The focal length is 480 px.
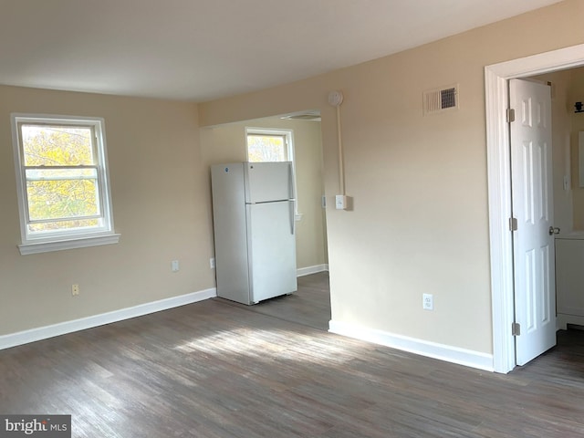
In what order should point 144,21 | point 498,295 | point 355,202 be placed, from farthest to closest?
1. point 355,202
2. point 498,295
3. point 144,21

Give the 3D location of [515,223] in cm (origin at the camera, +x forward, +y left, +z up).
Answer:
(317, -147, -3)

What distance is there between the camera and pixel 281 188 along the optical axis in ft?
18.1

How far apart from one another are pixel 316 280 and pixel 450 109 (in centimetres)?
364

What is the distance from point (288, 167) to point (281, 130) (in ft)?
3.96

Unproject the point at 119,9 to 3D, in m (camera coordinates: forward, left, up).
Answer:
(2.48, 0.89, 1.08)

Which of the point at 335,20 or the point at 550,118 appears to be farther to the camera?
the point at 550,118

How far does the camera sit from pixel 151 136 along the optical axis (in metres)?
5.24

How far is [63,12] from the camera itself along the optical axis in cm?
248

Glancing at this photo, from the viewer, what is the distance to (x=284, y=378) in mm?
3352

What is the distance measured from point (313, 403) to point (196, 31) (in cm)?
237

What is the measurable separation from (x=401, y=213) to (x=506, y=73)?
3.98 ft

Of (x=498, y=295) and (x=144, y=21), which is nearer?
(x=144, y=21)

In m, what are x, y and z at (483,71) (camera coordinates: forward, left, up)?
(3.12, -1.24, 0.96)

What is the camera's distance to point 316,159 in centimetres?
708

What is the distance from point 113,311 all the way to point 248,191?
6.18 feet

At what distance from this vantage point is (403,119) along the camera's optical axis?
142 inches

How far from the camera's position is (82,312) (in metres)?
4.76

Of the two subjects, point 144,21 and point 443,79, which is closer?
point 144,21

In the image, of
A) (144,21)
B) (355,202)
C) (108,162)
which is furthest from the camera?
(108,162)

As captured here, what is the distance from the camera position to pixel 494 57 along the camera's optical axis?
306 centimetres

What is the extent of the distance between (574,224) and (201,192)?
3.87m

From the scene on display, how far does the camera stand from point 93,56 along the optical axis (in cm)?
335
